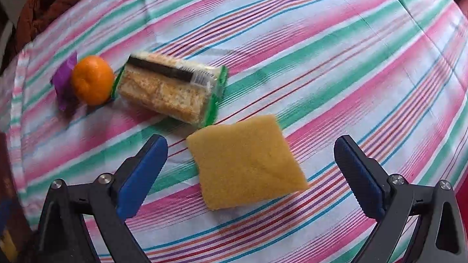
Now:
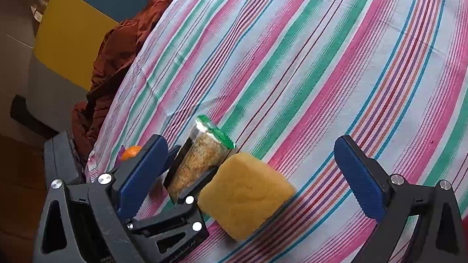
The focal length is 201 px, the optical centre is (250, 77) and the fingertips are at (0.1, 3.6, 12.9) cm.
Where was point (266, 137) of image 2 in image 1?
[284, 115]
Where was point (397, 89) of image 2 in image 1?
[402, 124]
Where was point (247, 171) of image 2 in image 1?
[275, 138]
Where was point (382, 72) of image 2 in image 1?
[396, 106]
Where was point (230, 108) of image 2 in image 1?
[250, 69]
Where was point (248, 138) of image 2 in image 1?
[264, 109]
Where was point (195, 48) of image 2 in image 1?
out of view
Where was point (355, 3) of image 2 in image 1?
[391, 45]
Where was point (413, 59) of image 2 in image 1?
[416, 109]
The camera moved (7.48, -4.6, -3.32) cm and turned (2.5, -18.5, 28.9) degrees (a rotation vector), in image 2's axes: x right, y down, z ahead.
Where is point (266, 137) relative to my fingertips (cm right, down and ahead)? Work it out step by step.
Same point in image 1: (284, 115)
Lens distortion: small
Without the rotation = (284, 115) rotated by (-2.5, 18.5, -28.9) degrees = (374, 88)
Parallax in x = 374 - 266 = 108 px
Pixels from centre = 374 - 250 = 124 px
Depth = (focal length · move right - pixels from centre · move ahead) / parallax = (201 · 7.48 - 124 · (-3.32)) / 108 = (1503.48 - (-411.68)) / 108 = 1915.16 / 108 = 17.7 cm
Right of the camera ≈ 1.5 cm
Down from the camera ≈ 5.5 cm
From the fingertips = (right, down, depth) - fingertips = (1.5, 5.5, 17.7) - (0.1, 3.6, 12.9) = (1.4, 1.9, 4.8) cm
Between the fingers? no
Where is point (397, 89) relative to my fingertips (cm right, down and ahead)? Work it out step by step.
Same point in image 1: (402, 124)
Lens distortion: too large to triangulate
Estimated depth ≈ 12.6 cm
Right of the camera ≈ 11.6 cm
Down from the camera ≈ 1.0 cm
From the fingertips = (right, down, depth) - fingertips = (11.6, 1.0, 12.6) - (0.1, 3.6, 12.9) = (11.5, -2.6, -0.3) cm
Between the fingers? no
